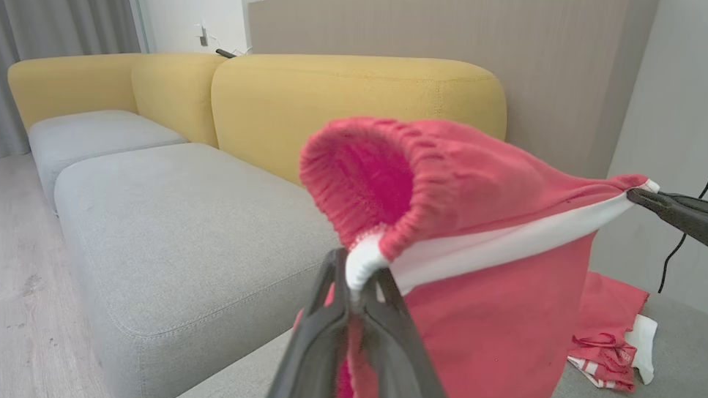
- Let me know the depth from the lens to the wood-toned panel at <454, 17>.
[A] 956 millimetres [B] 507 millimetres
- A
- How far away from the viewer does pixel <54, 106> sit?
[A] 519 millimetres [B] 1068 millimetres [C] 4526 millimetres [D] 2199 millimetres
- D
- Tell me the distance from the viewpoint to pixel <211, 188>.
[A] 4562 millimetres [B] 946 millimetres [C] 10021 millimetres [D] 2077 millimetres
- B
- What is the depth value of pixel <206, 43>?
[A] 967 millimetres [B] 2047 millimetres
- B
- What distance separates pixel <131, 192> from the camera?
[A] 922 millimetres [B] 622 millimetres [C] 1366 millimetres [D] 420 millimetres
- A
